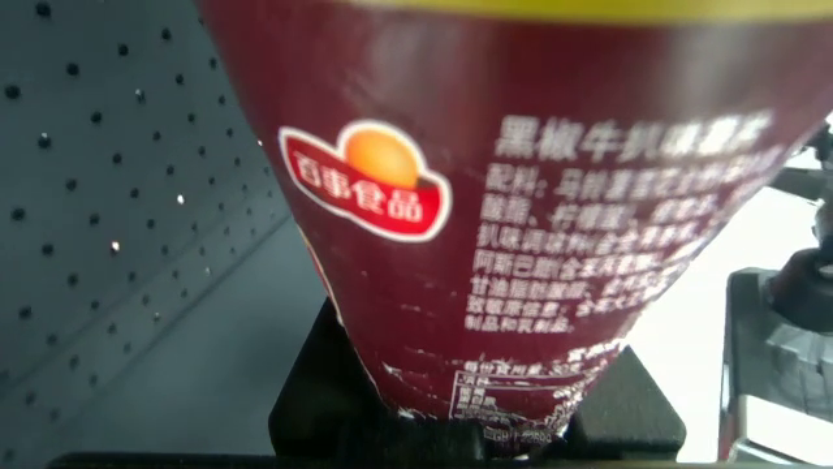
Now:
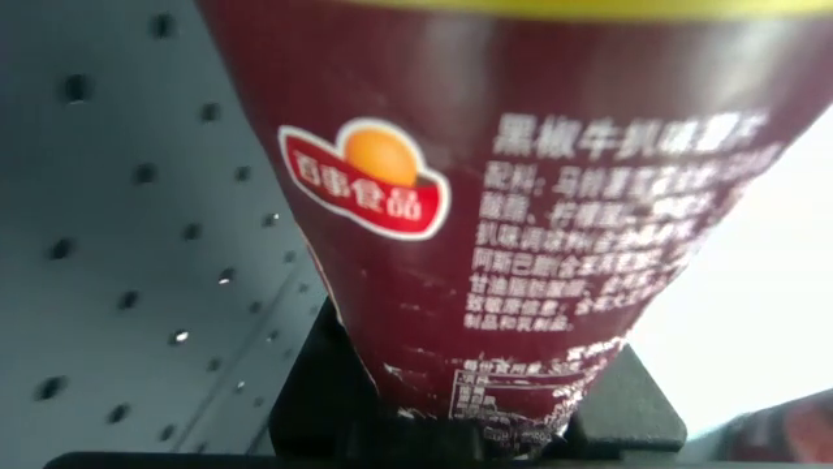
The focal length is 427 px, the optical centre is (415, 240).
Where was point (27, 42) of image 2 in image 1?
[172, 65]
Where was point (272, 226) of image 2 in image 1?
[239, 165]
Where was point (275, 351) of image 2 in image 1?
[226, 240]
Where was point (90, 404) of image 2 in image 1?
[144, 212]
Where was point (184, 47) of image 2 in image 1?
[218, 74]
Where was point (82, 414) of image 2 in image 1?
[140, 215]
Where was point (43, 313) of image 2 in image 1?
[144, 161]
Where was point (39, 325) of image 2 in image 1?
[142, 165]
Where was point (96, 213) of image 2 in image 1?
[172, 129]
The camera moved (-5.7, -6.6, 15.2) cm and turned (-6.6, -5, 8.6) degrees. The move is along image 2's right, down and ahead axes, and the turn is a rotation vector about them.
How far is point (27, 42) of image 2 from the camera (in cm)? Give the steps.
In image 1: (172, 65)
Lens distortion: small
Without the rotation = (172, 65) rotated by (6.6, 5, -8.6) degrees = (182, 51)
Shift in x = 182 - 27 = 155 px
Pixels from centre = 182 - 415 = -233 px
Depth = (focal length * move right - pixels from centre * move ahead) / shift = (427 * (-5.7) - (-233) * 15.2) / 155 = (-2433.9 - (-3541.6)) / 155 = 1107.7 / 155 = 7.1 cm
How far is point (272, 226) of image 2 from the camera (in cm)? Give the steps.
In image 1: (239, 165)
Lens distortion: small
Without the rotation = (239, 165) rotated by (6.6, 5, -8.6) degrees = (265, 141)
Shift in y = 141 - 226 = -85 px
Pixels from centre = 141 - 240 = -99 px
Depth = (focal length * move down - pixels from centre * move ahead) / shift = (427 * (-6.6) - (-99) * 15.2) / (-85) = (-2818.2 - (-1504.8)) / (-85) = -1313.4 / (-85) = 15.5 cm
